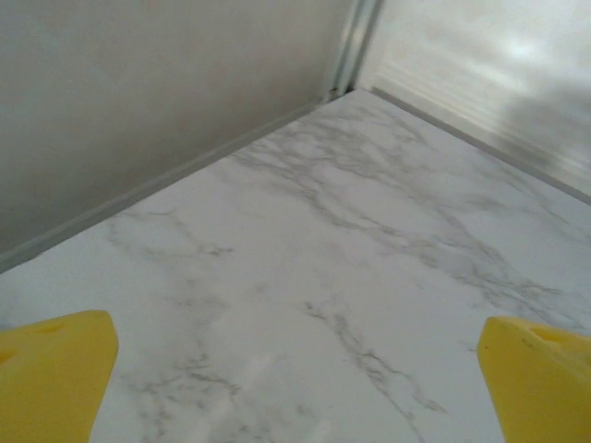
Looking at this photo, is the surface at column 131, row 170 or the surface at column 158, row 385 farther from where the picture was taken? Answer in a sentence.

Between the surface at column 158, row 385 and the surface at column 131, row 170, the one that lies farther from the camera is the surface at column 131, row 170.

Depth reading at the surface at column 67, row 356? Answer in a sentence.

The surface at column 67, row 356 has a depth from the camera of 7.7cm.

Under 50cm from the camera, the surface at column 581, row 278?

Yes.

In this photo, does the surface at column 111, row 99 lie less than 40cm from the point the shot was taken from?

Yes.

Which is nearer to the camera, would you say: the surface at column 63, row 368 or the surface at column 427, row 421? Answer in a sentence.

The nearer to the camera, of the surface at column 63, row 368 and the surface at column 427, row 421, is the surface at column 63, row 368.

